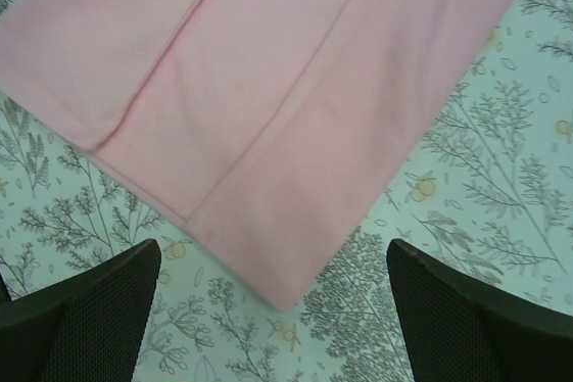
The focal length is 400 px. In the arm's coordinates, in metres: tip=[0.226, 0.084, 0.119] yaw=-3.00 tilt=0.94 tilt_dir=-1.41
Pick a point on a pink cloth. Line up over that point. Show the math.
Pink cloth: at (253, 88)
Going straight down, the gripper lands at: (278, 239)
Error right in the picture ≈ -0.016 m
Error up in the picture ≈ 0.099 m
Picture right, in the arm's axes = (cos(yaw), sin(yaw)) = (cos(-3.00), sin(-3.00)) = (-0.990, -0.141)
Picture up, in the arm's axes = (-sin(yaw), cos(yaw)) = (0.141, -0.990)
Move = error right * picture right + error up * picture up = -0.016 * (-0.990, -0.141) + 0.099 * (0.141, -0.990) = (0.030, -0.096) m
Goal = tip + move = (0.226, 0.084) + (0.030, -0.096) = (0.256, -0.012) m
Distance to move = sqrt(0.030^2 + (-0.096)^2) = 0.101 m
Lined up already (within 0.02 m)? 0.101 >= 0.02, so no
